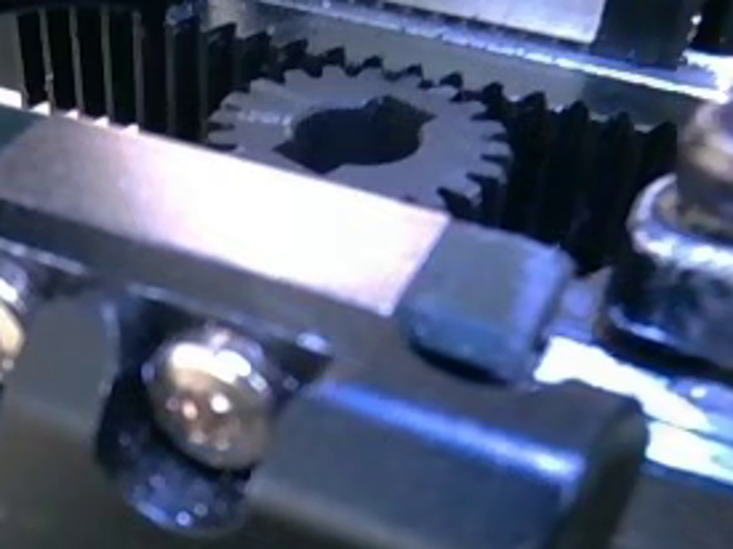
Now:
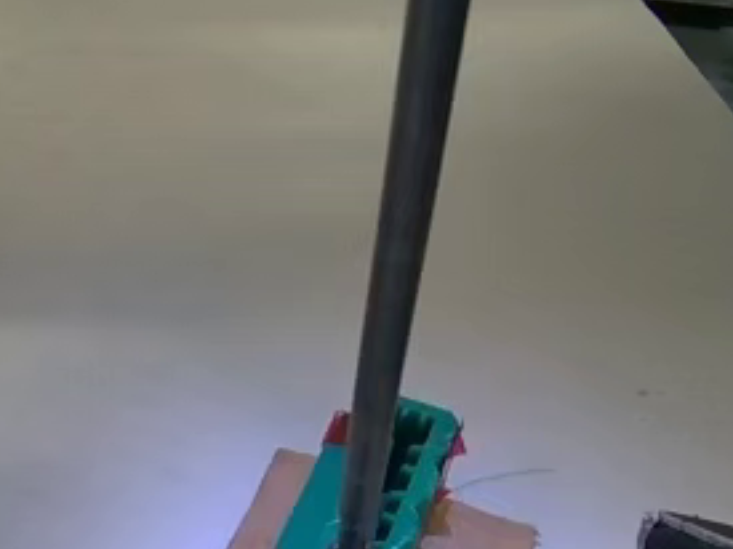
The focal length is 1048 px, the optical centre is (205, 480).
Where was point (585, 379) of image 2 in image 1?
out of view
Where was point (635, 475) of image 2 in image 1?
out of view
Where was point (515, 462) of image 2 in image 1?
out of view
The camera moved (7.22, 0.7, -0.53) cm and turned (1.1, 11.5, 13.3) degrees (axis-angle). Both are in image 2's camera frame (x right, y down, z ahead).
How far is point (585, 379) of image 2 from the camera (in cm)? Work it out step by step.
In image 1: out of view, so can't triangulate
Depth ≈ 13.7 cm
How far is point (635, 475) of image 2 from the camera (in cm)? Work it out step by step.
In image 1: out of view, so can't triangulate
Depth ≈ 12.6 cm
